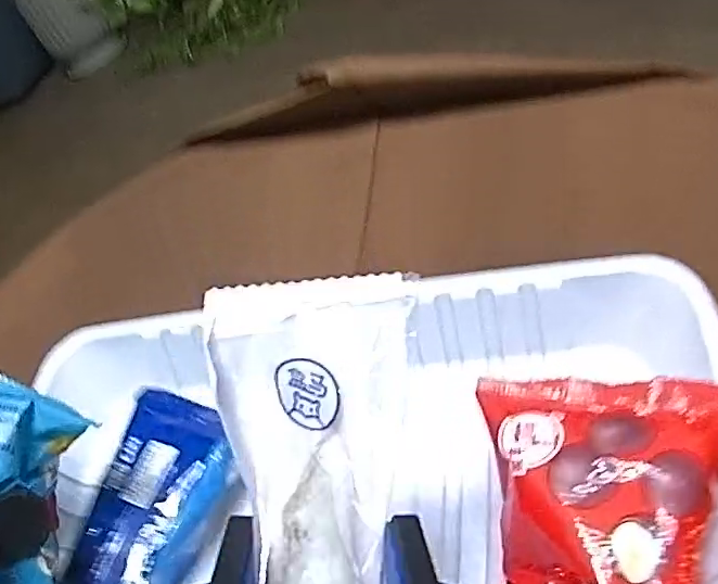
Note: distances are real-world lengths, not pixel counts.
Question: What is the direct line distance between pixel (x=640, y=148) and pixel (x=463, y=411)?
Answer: 0.162 m

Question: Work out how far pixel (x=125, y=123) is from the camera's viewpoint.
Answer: 1.602 m

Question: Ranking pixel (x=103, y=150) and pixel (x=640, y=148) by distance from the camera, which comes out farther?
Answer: Pixel (x=103, y=150)

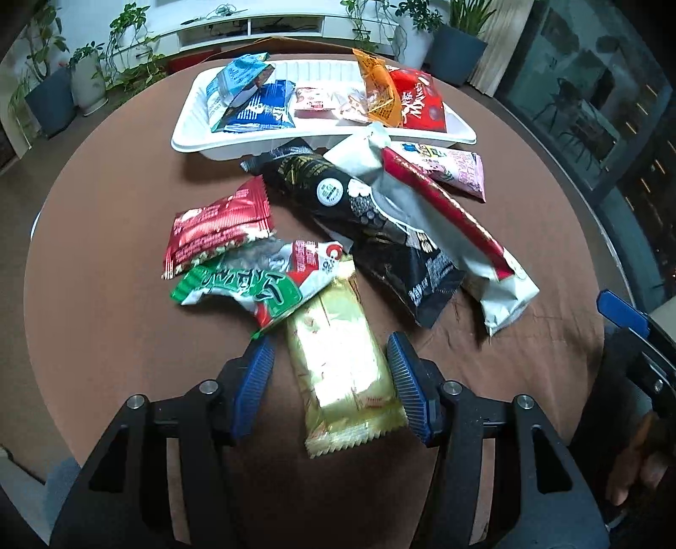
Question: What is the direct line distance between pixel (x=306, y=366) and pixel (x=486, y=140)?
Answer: 0.339 m

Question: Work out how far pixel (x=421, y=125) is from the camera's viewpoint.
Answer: 0.211 m

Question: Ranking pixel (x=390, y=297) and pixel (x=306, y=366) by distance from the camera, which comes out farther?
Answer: Pixel (x=390, y=297)

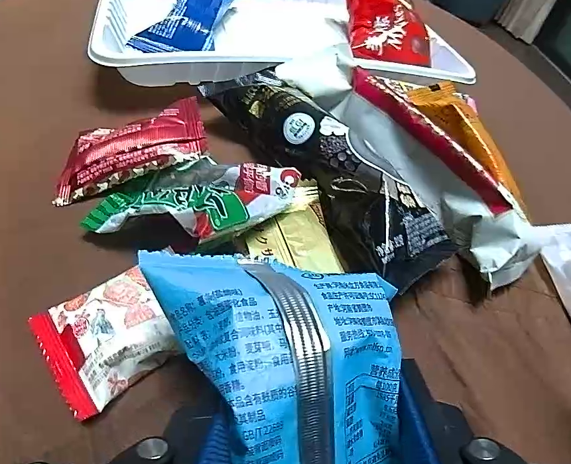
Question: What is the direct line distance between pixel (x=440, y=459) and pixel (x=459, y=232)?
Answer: 0.138 m

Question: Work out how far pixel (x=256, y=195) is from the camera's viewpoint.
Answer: 0.169 m

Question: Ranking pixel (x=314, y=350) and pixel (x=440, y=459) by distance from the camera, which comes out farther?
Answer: Pixel (x=314, y=350)

